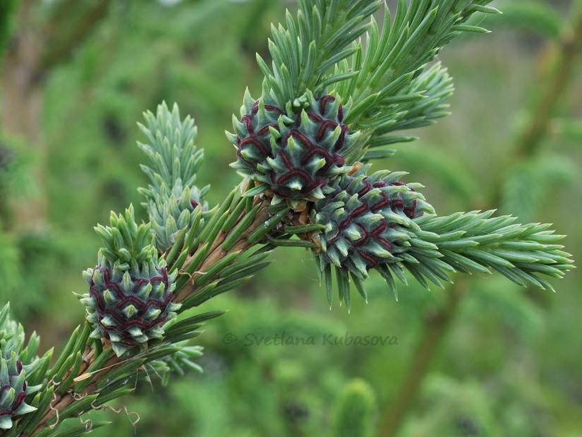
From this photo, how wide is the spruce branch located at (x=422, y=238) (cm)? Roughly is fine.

about 2 centimeters

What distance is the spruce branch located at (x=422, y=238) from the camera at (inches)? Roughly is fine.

about 6 inches

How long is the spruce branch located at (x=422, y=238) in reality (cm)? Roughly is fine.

about 5 centimeters

